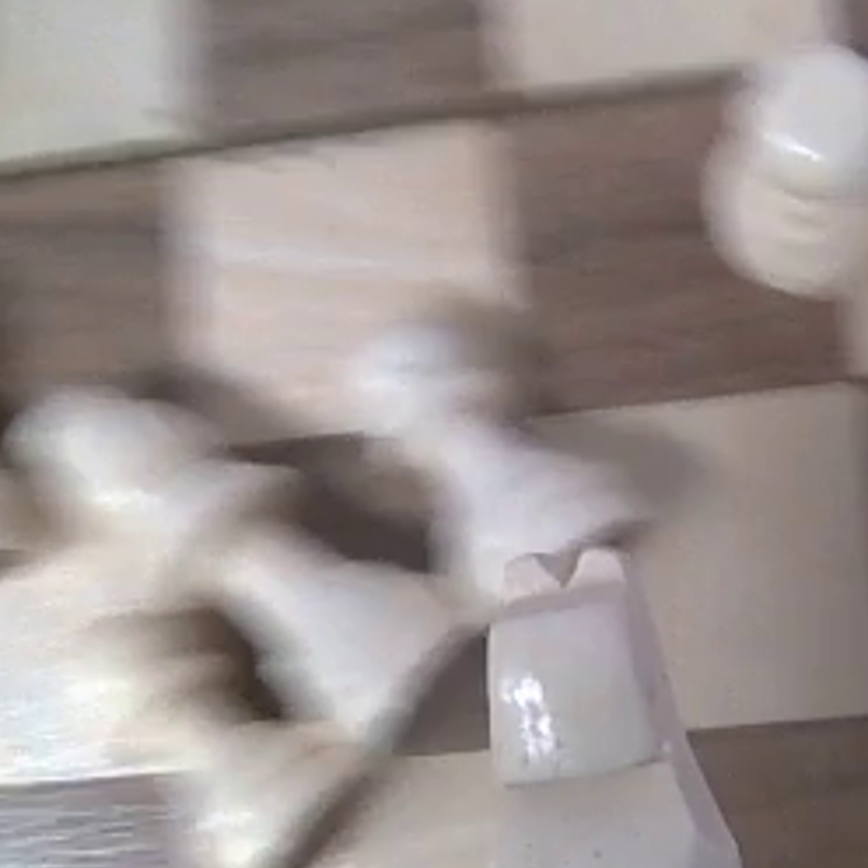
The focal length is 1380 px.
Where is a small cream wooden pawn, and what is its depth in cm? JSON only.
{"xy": [355, 638], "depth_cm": 11.2}
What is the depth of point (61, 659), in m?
0.129
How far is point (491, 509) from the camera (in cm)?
11.2
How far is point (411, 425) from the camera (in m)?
0.116
